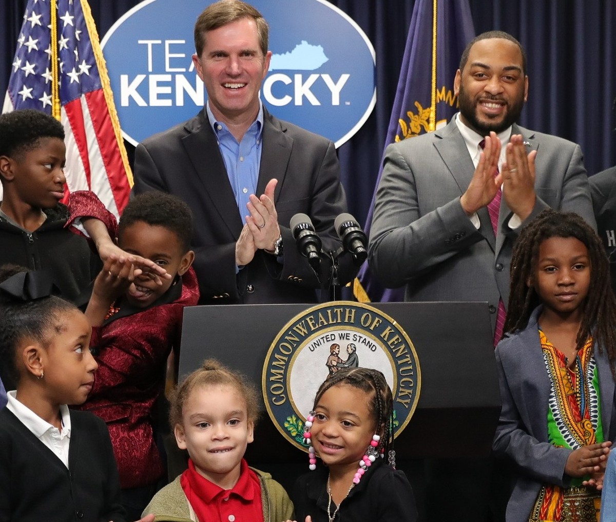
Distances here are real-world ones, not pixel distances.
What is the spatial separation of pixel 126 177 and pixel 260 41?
1.76m

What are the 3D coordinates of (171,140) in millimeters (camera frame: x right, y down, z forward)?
(-540, -478, 3713)

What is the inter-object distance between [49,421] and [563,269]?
172cm

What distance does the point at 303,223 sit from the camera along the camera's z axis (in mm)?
2846

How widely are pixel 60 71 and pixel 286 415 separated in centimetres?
337

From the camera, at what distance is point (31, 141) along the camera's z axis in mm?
3320

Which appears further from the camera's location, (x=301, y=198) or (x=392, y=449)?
(x=301, y=198)

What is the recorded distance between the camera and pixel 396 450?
2.65 metres

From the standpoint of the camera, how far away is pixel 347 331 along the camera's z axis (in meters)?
2.64

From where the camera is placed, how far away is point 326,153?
379 cm

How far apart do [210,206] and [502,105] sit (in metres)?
1.26

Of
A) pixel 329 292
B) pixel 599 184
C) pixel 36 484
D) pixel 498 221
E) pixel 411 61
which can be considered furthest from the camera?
pixel 411 61

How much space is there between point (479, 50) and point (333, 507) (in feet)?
6.97

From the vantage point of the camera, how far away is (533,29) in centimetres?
558

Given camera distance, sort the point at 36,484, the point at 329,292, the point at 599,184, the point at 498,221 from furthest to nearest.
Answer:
1. the point at 599,184
2. the point at 498,221
3. the point at 329,292
4. the point at 36,484

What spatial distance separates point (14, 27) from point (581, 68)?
11.0 feet

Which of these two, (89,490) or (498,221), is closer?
(89,490)

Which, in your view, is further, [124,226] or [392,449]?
[124,226]

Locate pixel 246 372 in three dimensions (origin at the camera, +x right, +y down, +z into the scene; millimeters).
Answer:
(-171, 312, 2623)

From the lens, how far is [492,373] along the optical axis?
267 centimetres

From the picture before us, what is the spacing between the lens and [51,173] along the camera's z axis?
3283 mm

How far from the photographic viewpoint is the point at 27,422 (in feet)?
8.02

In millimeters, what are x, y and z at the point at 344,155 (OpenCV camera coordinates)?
(217, -621, 5559)
